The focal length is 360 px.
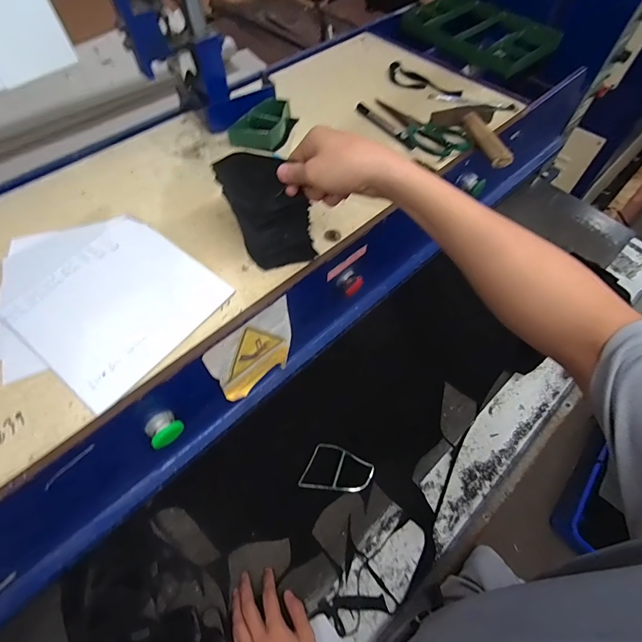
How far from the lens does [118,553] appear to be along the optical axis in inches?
21.36

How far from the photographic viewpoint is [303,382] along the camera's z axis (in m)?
0.743

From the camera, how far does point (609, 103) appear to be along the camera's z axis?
129.6cm

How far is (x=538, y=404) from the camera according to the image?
70.9cm

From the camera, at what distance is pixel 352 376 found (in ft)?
2.474

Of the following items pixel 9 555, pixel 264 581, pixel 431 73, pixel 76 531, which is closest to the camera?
pixel 9 555

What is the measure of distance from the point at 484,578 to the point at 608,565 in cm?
30.2

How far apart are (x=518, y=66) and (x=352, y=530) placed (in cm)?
91.9

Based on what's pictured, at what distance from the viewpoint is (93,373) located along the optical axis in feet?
1.283

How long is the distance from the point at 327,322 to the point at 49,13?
0.549 meters

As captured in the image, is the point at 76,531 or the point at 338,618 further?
the point at 338,618

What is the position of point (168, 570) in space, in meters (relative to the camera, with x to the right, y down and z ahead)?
(-0.231, 0.377, 0.541)

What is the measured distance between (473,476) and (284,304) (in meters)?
0.473

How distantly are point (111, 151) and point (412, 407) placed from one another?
0.715m

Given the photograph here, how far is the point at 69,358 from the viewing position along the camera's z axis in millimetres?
398

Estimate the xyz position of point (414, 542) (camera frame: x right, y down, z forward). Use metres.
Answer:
(0.154, 0.364, 0.588)

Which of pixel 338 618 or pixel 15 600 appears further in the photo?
pixel 338 618

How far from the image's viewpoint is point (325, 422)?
0.731m

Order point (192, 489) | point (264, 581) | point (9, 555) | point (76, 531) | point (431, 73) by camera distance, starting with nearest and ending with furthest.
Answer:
1. point (9, 555)
2. point (76, 531)
3. point (264, 581)
4. point (192, 489)
5. point (431, 73)

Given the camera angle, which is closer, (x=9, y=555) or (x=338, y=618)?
(x=9, y=555)

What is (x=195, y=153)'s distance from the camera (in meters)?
0.597

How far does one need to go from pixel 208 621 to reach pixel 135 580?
0.124 metres

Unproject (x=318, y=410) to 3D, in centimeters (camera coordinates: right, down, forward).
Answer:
(-0.5, 18.5, 73.7)
